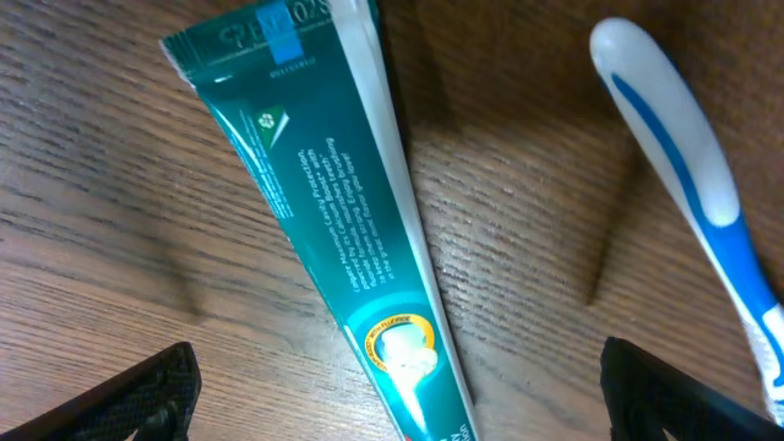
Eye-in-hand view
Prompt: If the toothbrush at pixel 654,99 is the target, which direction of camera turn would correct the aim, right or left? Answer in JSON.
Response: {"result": "right"}

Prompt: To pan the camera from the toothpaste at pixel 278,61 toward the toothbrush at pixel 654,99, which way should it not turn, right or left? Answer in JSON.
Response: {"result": "left"}

